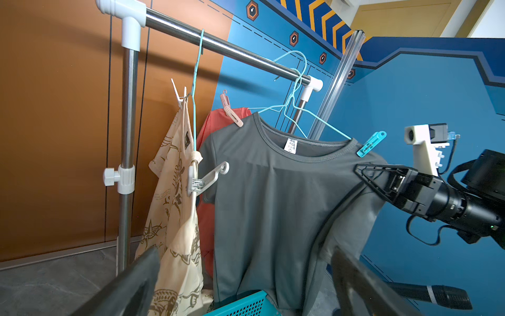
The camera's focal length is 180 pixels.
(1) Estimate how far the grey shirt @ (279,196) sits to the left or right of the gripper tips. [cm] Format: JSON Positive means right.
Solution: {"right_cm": 7.4}
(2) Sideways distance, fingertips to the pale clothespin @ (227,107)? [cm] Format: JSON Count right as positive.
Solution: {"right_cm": -5.5}
